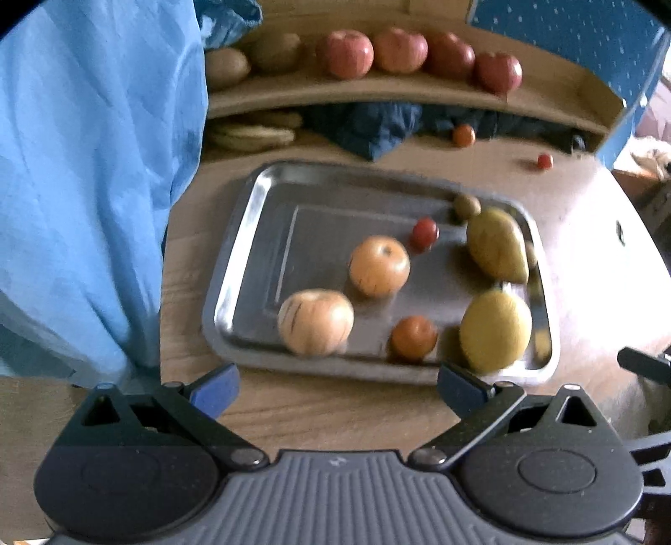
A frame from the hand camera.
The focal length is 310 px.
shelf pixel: (377, 90)
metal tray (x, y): (235, 251)
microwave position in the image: no microwave in view
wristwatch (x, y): can't see any wristwatch
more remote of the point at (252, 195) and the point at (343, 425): the point at (252, 195)
